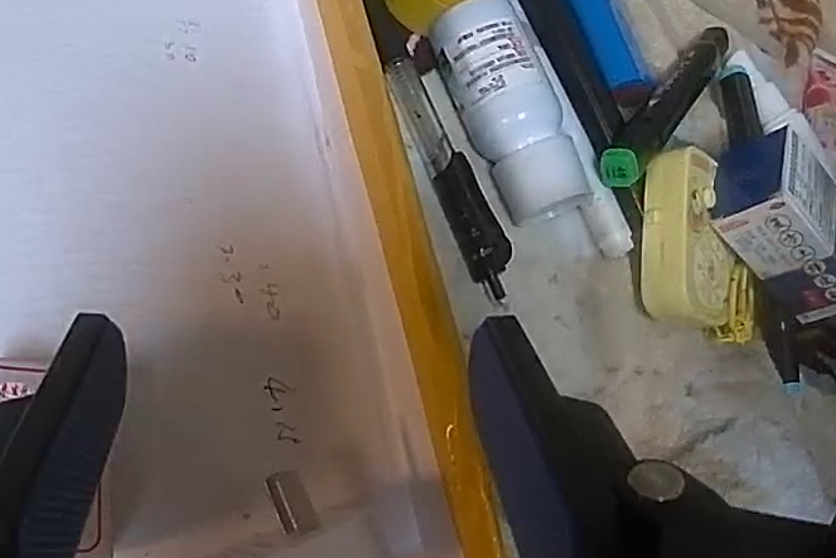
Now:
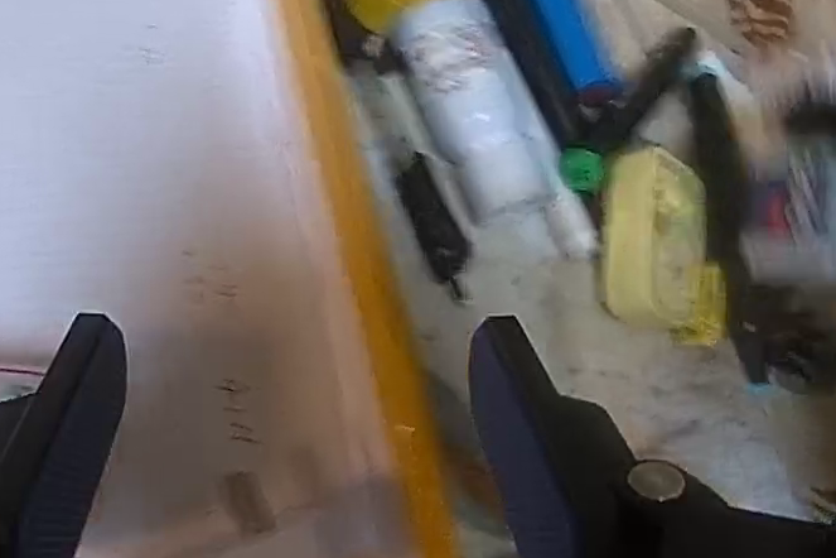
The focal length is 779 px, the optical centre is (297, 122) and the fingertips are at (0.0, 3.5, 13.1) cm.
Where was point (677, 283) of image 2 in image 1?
[711, 282]
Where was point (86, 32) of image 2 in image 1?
[121, 28]
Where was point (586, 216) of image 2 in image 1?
[623, 215]
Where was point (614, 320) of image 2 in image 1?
[650, 318]
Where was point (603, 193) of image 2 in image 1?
[639, 192]
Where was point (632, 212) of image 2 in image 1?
[667, 211]
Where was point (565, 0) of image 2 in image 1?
out of view
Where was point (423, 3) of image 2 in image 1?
[461, 1]
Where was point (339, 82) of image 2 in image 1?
[380, 81]
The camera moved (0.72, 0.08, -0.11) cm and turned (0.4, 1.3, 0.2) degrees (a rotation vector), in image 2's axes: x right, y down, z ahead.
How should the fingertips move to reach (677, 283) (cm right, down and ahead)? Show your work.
Match in image 1: (711, 282)
Lens distortion: too large to triangulate
Estimated depth ≈ 24.5 cm
Right of the camera ≈ 13.3 cm
Down from the camera ≈ 5.6 cm
From the fingertips = (right, down, depth) - fingertips = (13.3, 5.6, 24.5) - (0.0, 3.5, 13.1) = (13.3, 2.1, 11.4) cm
Would the fingertips close on that exact spot? no
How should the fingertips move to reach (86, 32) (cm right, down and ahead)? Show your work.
Match in image 1: (121, 28)
Lens distortion: too large to triangulate
Estimated depth ≈ 24.6 cm
Right of the camera ≈ -6.9 cm
Down from the camera ≈ -3.0 cm
From the fingertips = (right, down, depth) - fingertips = (-6.9, -3.0, 24.6) - (0.0, 3.5, 13.1) = (-6.9, -6.5, 11.5) cm
Would the fingertips close on that exact spot? no
